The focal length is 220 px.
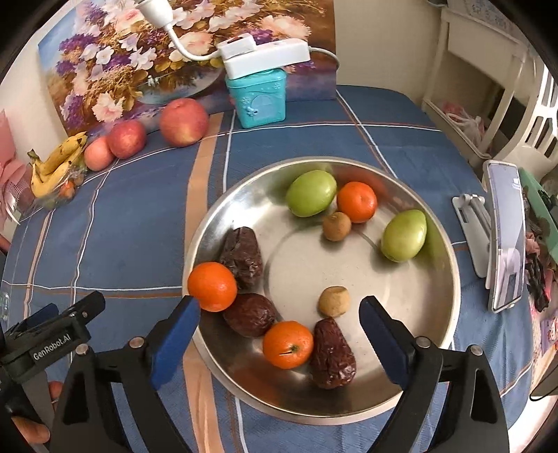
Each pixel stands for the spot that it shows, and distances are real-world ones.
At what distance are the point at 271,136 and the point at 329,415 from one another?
31.0cm

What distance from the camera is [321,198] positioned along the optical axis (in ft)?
0.607

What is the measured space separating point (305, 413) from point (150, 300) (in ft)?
0.562

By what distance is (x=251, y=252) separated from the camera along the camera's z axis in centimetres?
16.6

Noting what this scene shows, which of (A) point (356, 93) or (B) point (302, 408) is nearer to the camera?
(B) point (302, 408)

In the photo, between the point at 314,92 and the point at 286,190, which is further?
the point at 314,92

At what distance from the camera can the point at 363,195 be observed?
0.179 metres

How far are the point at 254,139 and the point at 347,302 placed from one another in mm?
234

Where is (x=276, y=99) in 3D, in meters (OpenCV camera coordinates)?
(-0.003, -0.197, 0.256)

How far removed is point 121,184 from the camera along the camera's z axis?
0.260 metres

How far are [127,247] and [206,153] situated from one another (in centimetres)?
15.9

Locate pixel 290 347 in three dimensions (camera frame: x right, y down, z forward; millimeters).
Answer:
(8, 72, 130)

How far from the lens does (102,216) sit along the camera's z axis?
23.7 centimetres

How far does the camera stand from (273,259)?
0.631ft

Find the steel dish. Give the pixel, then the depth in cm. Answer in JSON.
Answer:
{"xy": [450, 278], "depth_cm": 13.8}

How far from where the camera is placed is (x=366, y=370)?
13.8 centimetres

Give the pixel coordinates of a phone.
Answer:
(505, 237)

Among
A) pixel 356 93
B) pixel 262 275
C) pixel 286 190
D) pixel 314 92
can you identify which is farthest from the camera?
pixel 356 93

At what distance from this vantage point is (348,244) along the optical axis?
0.193m
